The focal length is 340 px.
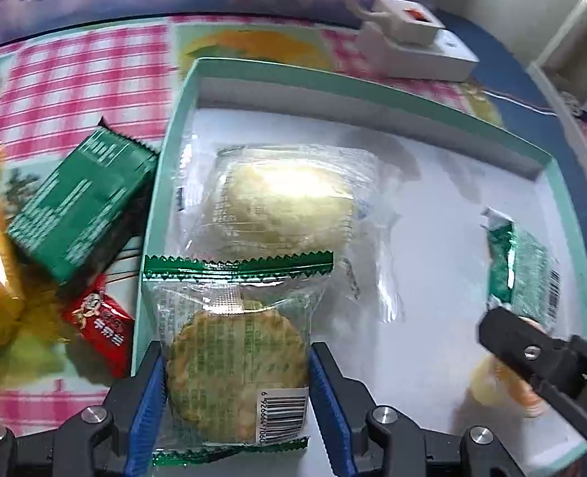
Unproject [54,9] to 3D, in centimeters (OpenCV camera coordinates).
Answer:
(-17.5, -19.0, 17.4)

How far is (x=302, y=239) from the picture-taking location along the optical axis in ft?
0.410

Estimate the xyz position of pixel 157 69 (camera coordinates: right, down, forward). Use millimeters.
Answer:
(-84, -113, 191)

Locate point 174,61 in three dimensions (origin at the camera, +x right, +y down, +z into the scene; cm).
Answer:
(-7.5, -12.1, 19.7)

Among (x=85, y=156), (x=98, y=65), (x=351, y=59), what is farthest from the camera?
(x=351, y=59)

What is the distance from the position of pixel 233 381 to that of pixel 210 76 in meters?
0.152

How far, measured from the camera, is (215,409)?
0.332ft

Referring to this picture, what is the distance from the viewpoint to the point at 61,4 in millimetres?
174

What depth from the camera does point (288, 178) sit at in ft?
0.419

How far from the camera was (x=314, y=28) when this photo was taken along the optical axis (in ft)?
0.829

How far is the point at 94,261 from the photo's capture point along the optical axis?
122mm

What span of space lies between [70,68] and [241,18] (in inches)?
5.48

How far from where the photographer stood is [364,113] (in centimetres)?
20.1

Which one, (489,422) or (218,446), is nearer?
(218,446)

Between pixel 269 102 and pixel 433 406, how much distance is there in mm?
187

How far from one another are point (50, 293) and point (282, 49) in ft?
0.726

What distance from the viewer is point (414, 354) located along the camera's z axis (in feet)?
0.518

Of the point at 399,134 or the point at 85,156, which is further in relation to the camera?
the point at 399,134

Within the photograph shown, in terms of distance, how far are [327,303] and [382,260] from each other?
3.9cm

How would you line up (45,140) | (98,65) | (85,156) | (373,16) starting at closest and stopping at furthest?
(85,156), (45,140), (98,65), (373,16)

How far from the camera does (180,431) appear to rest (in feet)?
0.331

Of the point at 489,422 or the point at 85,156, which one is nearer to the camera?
the point at 85,156

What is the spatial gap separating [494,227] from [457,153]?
6.3 cm
